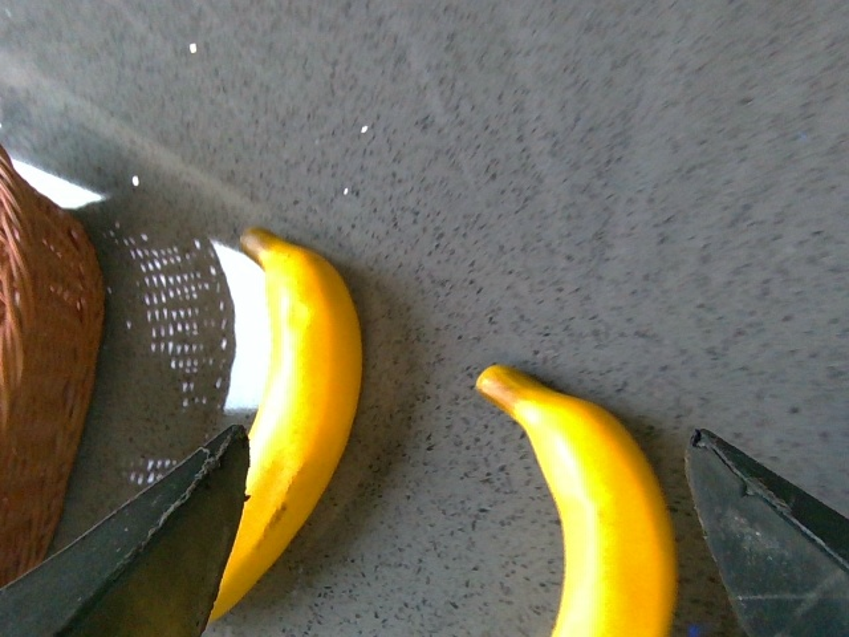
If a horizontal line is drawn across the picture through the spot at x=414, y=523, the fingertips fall above it.
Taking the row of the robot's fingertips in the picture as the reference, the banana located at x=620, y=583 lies below it.
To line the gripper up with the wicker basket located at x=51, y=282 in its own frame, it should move 18.8 centimeters left and 3.9 centimeters down.
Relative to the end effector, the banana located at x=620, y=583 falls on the right.
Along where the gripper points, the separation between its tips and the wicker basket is 15.2 centimeters.
